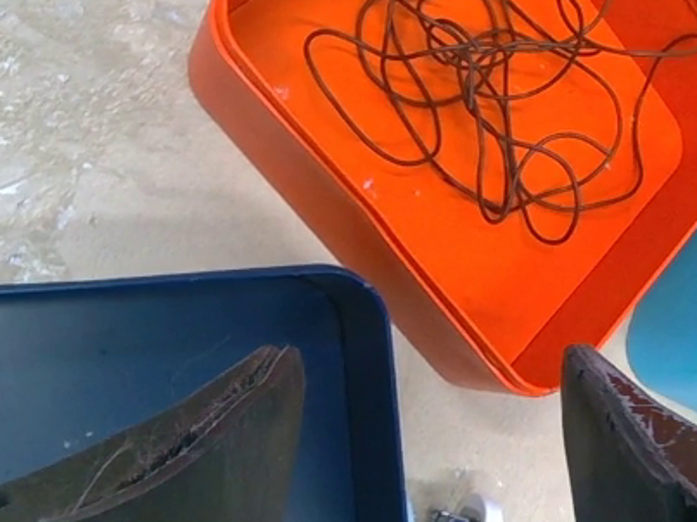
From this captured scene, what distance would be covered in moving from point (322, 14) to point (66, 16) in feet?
0.31

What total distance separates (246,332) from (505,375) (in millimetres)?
97

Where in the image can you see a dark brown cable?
(493,75)

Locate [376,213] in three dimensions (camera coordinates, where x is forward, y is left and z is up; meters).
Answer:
(0.247, -0.010, 0.016)

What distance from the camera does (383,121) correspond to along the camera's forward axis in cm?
31.0

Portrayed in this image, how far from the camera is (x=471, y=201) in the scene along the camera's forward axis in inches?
12.59

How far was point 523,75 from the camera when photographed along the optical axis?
334 millimetres

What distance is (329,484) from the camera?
0.950 feet

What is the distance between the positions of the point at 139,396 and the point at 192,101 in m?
0.11

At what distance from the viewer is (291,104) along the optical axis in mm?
298

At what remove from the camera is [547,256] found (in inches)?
12.96

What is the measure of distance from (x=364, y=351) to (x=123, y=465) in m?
0.18

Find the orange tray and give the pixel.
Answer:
(225,6)

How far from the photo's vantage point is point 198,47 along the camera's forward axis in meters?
0.26

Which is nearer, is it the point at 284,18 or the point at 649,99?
the point at 284,18

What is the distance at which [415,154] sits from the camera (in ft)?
1.03

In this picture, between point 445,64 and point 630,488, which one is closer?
point 630,488

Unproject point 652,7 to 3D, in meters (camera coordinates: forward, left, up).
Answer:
(0.323, -0.140, 0.117)

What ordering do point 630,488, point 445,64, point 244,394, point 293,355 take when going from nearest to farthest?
1. point 630,488
2. point 244,394
3. point 293,355
4. point 445,64

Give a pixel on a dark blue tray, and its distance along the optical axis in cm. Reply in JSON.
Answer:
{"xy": [70, 369], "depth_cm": 26.7}
